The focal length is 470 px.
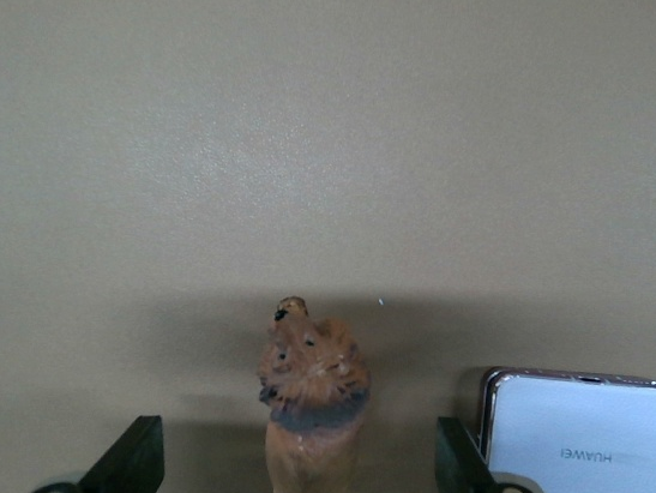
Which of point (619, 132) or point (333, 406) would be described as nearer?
point (333, 406)

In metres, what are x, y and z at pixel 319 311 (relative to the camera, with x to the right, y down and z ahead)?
(-0.003, 0.027, 0.192)

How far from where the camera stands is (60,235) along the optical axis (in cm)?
19.1

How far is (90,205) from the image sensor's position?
19.1 centimetres

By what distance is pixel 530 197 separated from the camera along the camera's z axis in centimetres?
19.1

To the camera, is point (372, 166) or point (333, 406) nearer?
point (333, 406)

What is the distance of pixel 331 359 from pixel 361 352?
0.216 feet

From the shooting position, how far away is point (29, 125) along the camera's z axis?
190 mm

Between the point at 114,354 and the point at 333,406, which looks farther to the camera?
the point at 114,354

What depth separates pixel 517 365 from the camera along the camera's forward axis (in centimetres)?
19.3

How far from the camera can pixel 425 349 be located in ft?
0.630

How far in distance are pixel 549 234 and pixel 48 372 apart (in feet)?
0.710

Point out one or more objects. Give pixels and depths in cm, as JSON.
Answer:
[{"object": "lion statue", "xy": [311, 421], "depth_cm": 13.0}]

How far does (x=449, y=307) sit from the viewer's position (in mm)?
192

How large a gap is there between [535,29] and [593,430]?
0.538ft

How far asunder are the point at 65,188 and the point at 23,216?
0.069 feet

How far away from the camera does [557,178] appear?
0.627 ft

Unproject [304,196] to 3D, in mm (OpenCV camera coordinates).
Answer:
(-10, -21, 191)
